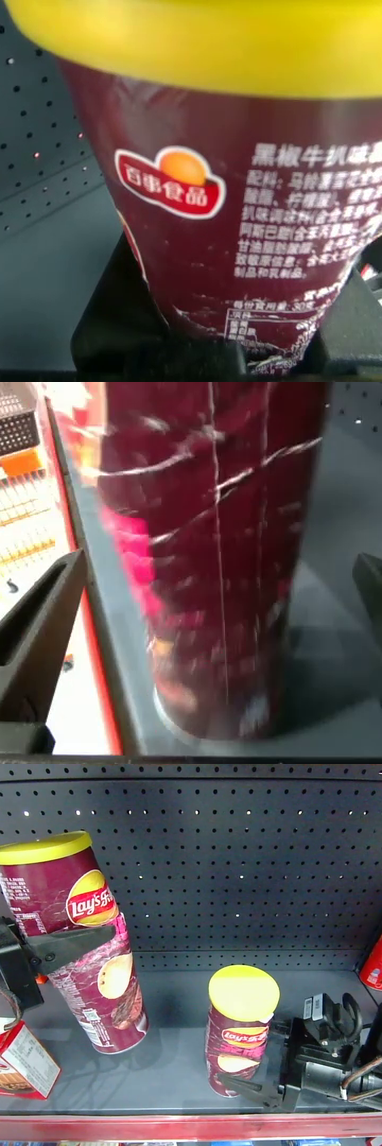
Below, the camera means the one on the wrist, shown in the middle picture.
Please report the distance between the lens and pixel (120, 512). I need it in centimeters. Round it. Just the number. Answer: 9
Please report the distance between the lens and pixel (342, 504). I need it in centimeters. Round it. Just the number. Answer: 28
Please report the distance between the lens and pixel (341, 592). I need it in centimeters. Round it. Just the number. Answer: 22
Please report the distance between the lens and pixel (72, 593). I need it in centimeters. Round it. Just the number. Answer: 11
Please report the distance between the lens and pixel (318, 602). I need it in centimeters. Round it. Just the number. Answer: 22
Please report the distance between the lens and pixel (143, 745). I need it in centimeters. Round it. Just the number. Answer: 17
